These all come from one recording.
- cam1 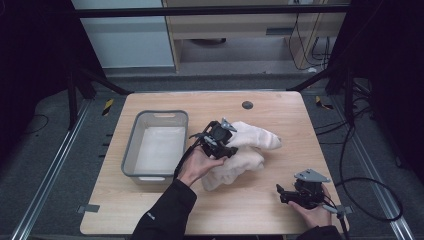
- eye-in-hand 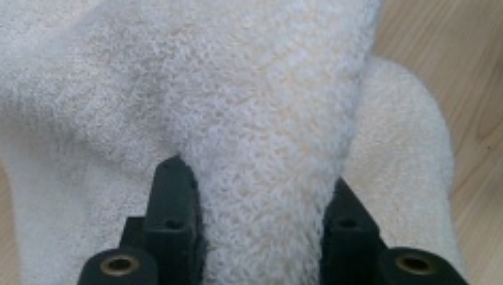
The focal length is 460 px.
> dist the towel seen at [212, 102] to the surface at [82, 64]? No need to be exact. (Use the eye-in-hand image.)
4 centimeters
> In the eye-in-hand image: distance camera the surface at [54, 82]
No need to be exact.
10 centimeters
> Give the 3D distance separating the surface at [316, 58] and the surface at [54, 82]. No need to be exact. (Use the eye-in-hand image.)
6 centimeters
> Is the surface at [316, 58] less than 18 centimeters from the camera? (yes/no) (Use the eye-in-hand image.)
yes
